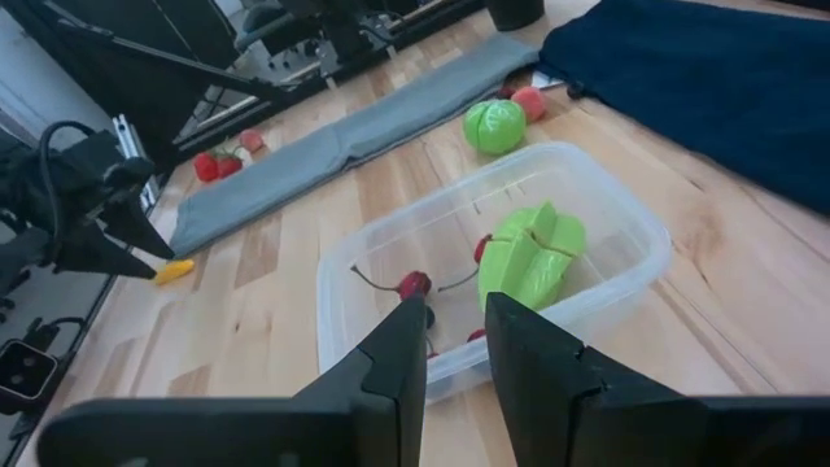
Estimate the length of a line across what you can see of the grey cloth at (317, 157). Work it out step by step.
Physical size ≈ 45.3 cm
Endpoints: (174, 233), (529, 47)
Apparent size = √((529 − 174)² + (233 − 47)²) = 401 px
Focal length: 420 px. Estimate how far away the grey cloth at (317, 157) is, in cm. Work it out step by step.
Depth = focal length × physical size ÷ apparent size = 420 × 45.3 ÷ 401 = 47.4 cm
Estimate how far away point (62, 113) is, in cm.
338.6
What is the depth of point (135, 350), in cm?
37.4
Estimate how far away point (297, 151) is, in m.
0.52
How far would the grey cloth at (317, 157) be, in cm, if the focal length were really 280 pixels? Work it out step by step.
Depth = focal length × physical size ÷ apparent size = 280 × 45.3 ÷ 401 = 31.6 cm
